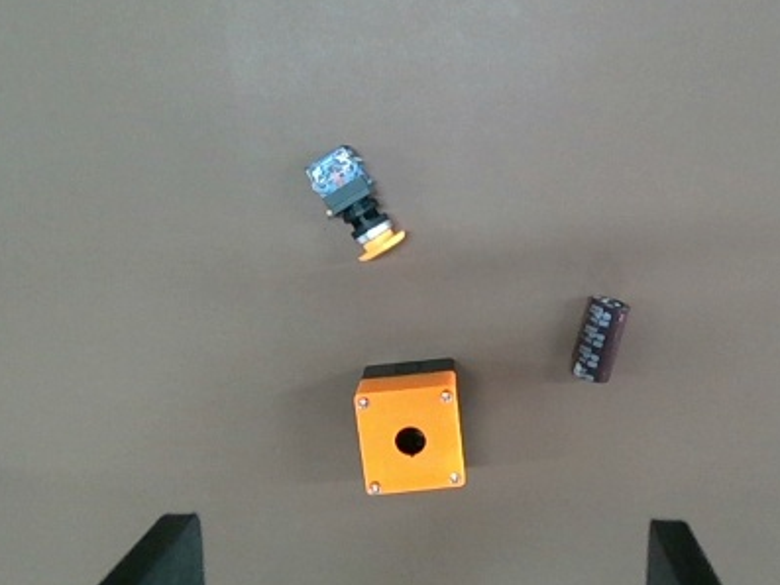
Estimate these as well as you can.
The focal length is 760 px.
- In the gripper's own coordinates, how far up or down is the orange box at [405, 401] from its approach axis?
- down: 81 mm
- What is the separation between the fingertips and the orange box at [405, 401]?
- 377 mm
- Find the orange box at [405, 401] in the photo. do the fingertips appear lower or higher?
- lower
